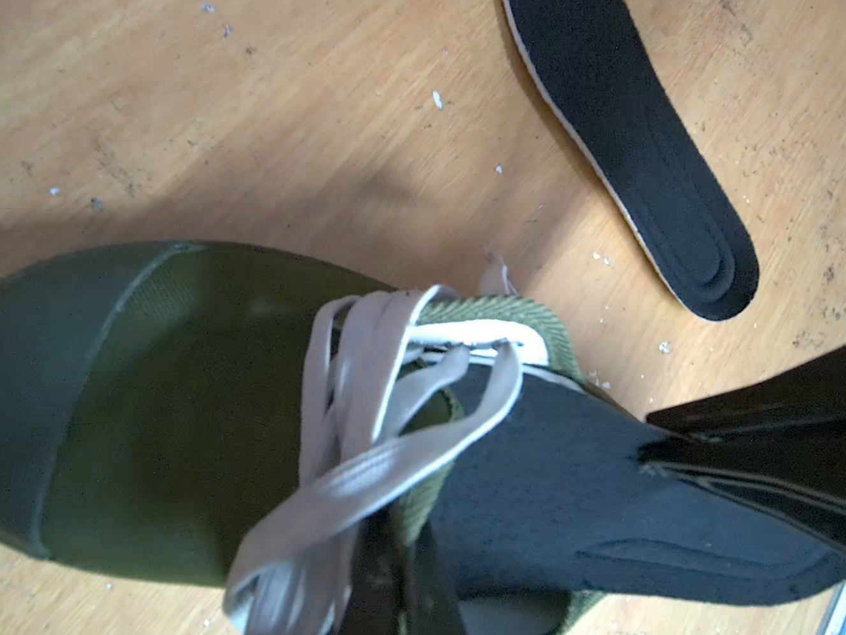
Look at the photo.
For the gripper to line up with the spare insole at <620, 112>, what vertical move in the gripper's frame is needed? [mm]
up: 57

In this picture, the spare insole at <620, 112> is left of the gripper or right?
right

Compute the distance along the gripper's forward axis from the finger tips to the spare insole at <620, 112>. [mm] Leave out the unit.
196

